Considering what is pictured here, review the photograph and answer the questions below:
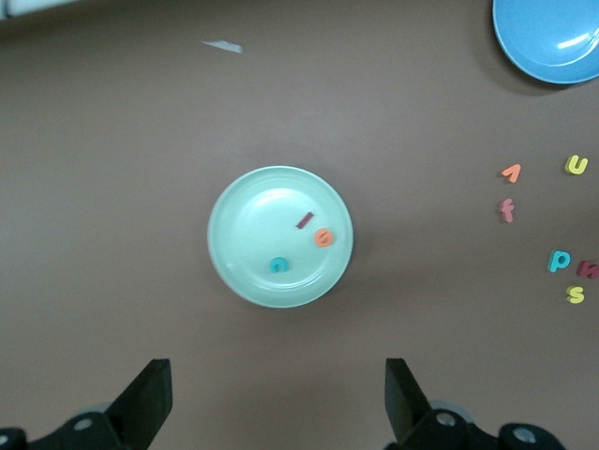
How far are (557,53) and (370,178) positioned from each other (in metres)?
0.299

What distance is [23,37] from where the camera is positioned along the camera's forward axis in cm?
49.5

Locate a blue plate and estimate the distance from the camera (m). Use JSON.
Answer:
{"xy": [537, 57], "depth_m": 0.485}

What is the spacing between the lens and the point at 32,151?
1.686 ft

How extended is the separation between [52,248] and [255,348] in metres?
0.333

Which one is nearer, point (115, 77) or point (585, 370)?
point (115, 77)

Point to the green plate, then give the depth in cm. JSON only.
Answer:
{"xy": [249, 210], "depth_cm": 51.2}

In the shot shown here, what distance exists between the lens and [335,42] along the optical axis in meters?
0.491

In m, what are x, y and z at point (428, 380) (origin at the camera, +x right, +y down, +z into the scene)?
(0.191, 0.229, 0.547)

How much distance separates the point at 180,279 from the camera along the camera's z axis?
1.750ft

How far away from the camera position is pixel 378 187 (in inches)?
20.24

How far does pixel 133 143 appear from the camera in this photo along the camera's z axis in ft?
1.676

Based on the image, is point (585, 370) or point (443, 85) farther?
point (585, 370)

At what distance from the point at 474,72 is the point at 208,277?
0.471 m

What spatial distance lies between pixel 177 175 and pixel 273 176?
0.458 ft

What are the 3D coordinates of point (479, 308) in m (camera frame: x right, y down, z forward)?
(0.262, 0.118, 0.533)

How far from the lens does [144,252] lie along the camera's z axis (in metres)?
0.529

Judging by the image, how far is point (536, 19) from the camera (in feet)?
1.574
